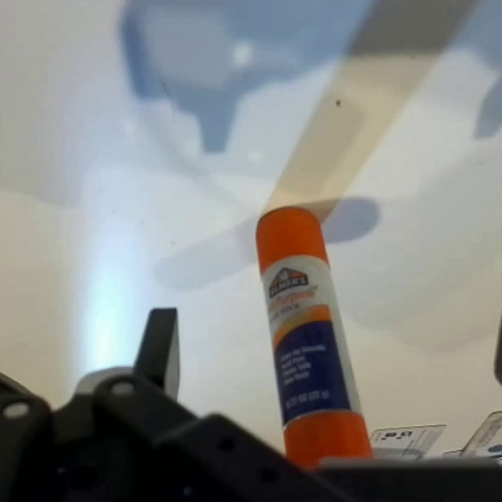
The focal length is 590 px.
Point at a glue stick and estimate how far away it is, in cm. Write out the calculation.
Pixel: (311, 336)
Edges: (271, 342), (342, 329)
Apparent span = sqrt((342 - 271)^2 + (342 - 329)^2) = 72 px
True span: about 2.5 cm
Depth = focal length * true span / apparent span = 590 * 2.5 / 72 = 20.5 cm
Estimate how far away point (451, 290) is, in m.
0.289
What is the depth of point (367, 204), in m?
0.236
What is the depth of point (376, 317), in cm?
30.3
